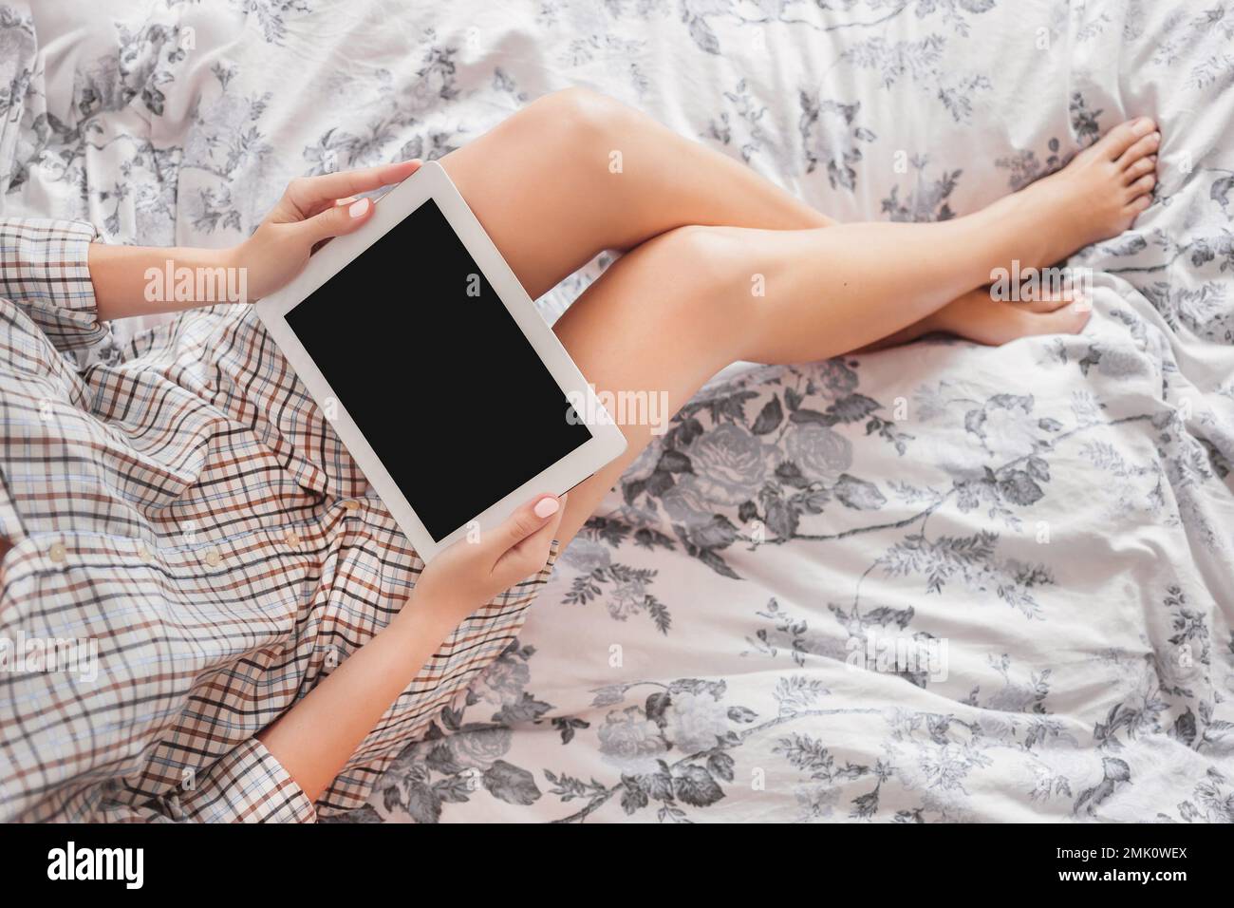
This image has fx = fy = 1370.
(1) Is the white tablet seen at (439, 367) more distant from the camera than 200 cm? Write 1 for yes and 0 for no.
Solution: 0
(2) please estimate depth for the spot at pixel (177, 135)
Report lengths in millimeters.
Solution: 1269 mm
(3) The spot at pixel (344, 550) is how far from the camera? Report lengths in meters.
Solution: 1.072 m
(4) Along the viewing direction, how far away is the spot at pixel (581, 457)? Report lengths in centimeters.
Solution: 100.0 cm
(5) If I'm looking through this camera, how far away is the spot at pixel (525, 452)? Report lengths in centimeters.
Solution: 100.3 cm
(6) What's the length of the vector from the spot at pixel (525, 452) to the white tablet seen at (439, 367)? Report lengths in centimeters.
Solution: 9.0 cm
